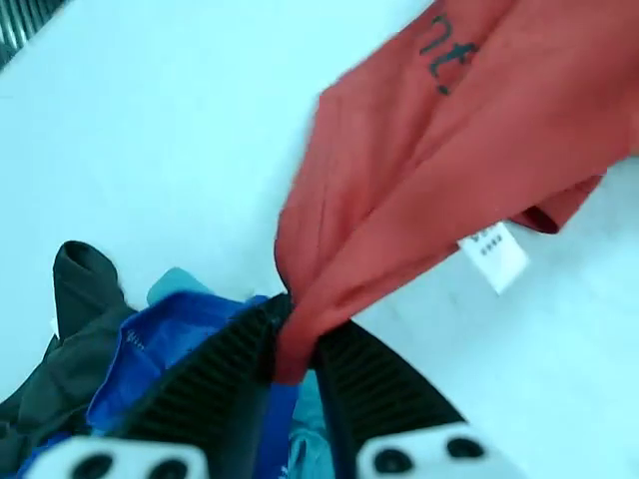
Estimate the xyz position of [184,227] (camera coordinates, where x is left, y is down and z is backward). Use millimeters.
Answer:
(87, -8, -291)

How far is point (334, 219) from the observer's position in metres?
0.138

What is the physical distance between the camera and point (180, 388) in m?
0.091

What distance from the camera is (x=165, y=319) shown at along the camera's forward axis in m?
0.269

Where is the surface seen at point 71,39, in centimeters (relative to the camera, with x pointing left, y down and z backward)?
(20.0, -16.1, -36.4)

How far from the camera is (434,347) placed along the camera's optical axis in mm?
219

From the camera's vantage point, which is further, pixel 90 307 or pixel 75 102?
pixel 75 102

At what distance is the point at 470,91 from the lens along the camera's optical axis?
13.4 centimetres

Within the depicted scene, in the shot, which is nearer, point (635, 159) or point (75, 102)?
point (635, 159)

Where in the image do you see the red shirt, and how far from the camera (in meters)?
(449, 151), 0.129 meters

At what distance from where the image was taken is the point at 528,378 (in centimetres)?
20.1

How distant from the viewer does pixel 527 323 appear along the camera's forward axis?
204 millimetres

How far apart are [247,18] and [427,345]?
22.9 cm

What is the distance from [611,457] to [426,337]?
0.088 m

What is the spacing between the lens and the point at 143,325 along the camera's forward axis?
268mm

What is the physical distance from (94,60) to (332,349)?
339 millimetres

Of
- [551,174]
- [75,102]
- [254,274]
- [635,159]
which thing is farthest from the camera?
[75,102]

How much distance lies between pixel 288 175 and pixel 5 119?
290mm
